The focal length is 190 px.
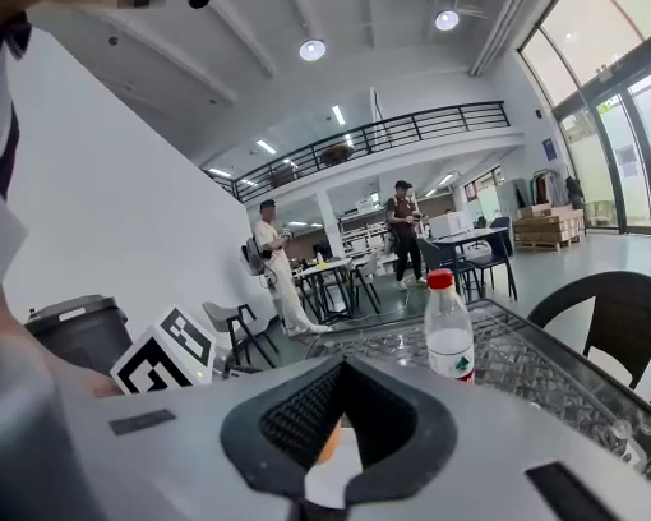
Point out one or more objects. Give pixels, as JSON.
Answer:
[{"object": "plate", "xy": [344, 474]}, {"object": "food", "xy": [331, 447]}]

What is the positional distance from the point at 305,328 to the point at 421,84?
19.184 ft

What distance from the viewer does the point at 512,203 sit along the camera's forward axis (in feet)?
11.211

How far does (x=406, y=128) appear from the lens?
3.759 m

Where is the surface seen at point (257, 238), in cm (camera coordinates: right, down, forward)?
(-72.5, -23.4, 200.8)

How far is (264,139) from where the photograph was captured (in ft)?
18.334

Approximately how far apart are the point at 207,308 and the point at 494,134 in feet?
19.188

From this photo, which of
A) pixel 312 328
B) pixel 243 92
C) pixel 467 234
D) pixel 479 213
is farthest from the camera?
pixel 479 213

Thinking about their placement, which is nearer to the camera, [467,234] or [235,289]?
[467,234]

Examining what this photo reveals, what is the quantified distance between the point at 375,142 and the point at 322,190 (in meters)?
1.844

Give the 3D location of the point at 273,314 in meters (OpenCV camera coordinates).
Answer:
(-0.816, 0.847, 2.961)

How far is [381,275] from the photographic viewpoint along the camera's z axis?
445.0 cm

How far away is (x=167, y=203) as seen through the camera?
1621mm

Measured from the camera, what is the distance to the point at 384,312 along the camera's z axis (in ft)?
7.508

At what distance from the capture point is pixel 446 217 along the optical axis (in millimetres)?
1798

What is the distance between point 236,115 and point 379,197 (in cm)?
478.1

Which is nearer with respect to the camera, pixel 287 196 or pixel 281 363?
pixel 281 363

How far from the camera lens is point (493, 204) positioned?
4.464 metres
